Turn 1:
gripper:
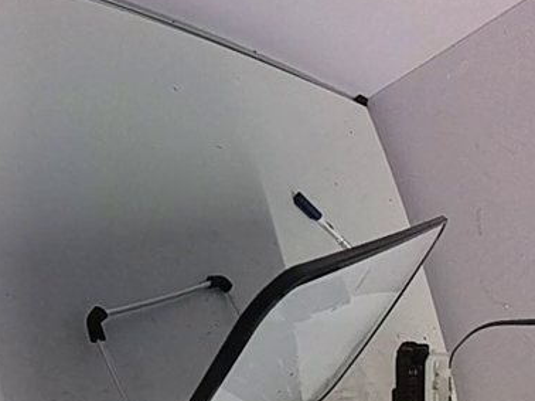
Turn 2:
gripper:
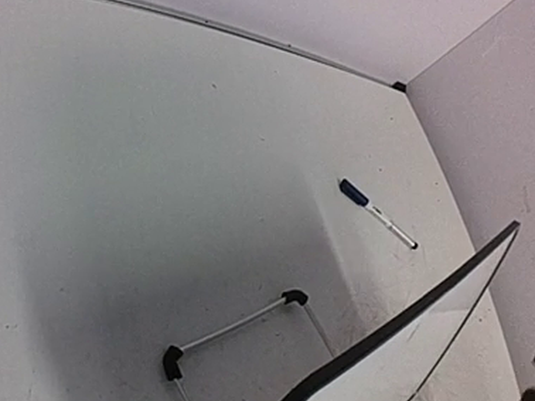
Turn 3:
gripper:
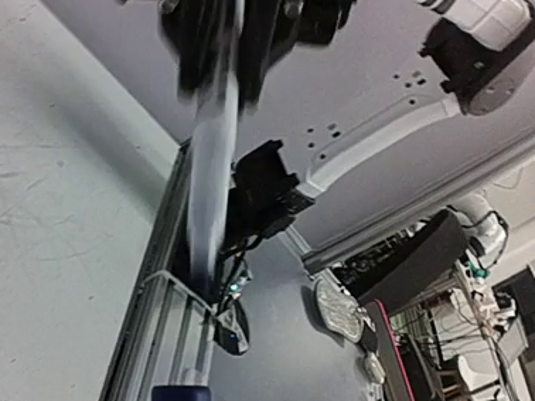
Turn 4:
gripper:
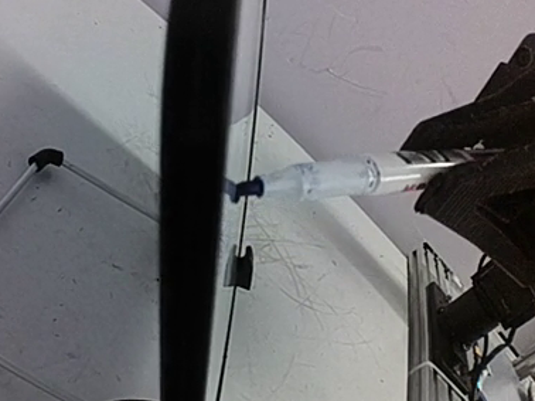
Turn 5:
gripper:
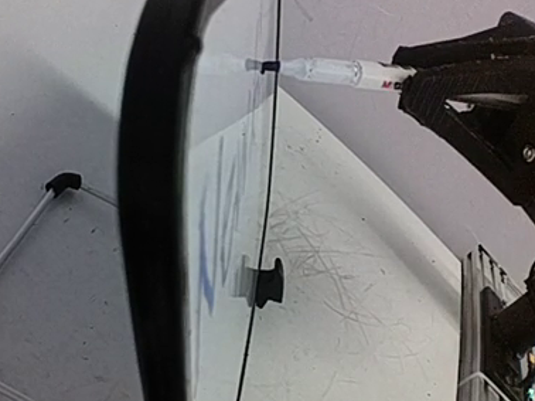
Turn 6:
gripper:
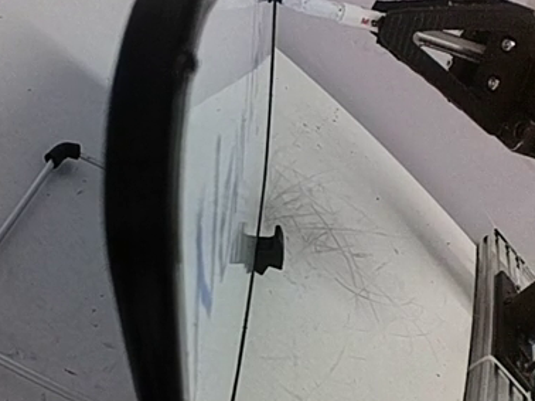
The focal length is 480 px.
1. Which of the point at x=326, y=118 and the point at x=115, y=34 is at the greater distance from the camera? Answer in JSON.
{"result": "point at x=326, y=118"}
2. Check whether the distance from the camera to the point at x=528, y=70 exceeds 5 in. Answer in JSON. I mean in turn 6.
{"result": true}
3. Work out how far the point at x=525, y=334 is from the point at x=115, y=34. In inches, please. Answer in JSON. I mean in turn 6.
{"result_in": 22.8}
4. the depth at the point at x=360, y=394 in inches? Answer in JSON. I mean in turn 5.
{"result_in": 13.5}
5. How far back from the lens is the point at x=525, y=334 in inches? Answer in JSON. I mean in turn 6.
{"result_in": 20.6}
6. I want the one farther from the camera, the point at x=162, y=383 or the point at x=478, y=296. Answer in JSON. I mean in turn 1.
{"result": "point at x=478, y=296"}
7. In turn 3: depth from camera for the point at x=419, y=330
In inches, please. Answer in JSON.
{"result_in": 157.4}
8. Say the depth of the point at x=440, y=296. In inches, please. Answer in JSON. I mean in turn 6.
{"result_in": 19.9}
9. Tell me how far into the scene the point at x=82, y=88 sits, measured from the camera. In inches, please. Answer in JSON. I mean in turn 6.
{"result_in": 14.3}
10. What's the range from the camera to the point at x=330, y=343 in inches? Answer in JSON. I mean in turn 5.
{"result_in": 14.3}
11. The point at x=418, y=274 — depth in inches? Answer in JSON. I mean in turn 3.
{"result_in": 55.0}
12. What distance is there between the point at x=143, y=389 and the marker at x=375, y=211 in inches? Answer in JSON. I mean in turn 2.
{"result_in": 15.0}
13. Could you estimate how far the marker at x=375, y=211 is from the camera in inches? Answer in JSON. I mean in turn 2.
{"result_in": 23.6}
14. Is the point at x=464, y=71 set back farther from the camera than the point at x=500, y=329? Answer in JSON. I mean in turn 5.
{"result": false}
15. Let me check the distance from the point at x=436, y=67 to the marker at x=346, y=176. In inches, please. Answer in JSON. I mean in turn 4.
{"result_in": 25.0}
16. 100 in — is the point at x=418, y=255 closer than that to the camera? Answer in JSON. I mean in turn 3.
{"result": true}
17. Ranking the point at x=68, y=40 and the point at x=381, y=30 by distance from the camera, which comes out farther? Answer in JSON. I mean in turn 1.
{"result": "point at x=381, y=30"}
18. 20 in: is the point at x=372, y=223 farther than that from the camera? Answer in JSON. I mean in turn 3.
{"result": true}
